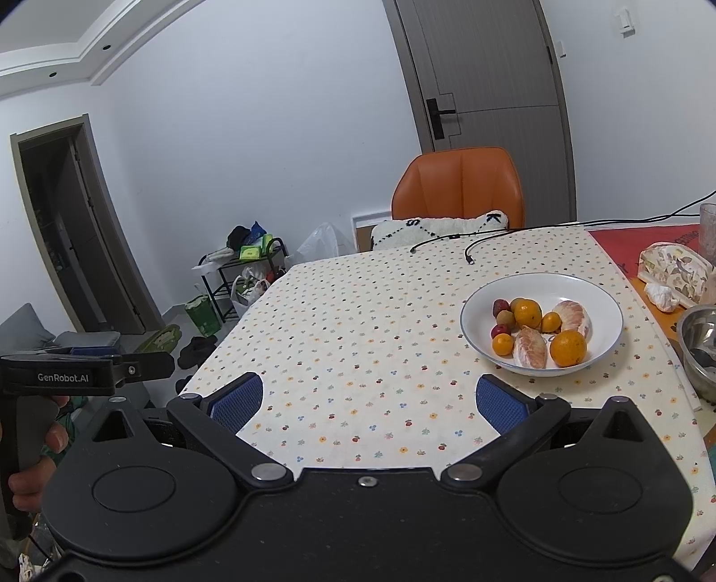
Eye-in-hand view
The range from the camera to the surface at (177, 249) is 7.9 ft.
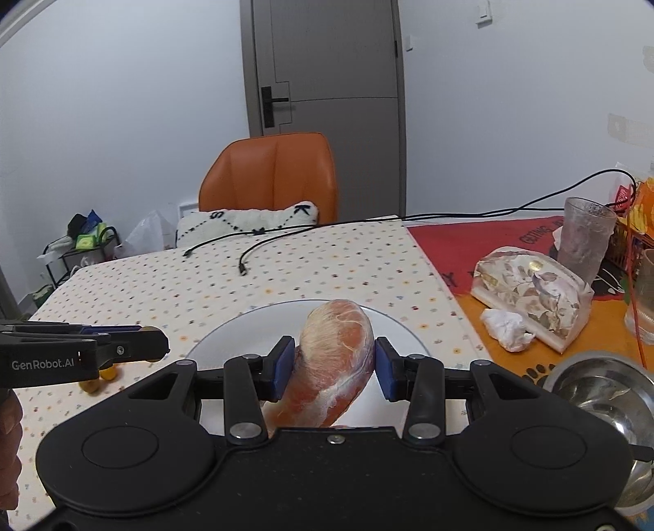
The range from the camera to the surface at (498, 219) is 1.9 ft.
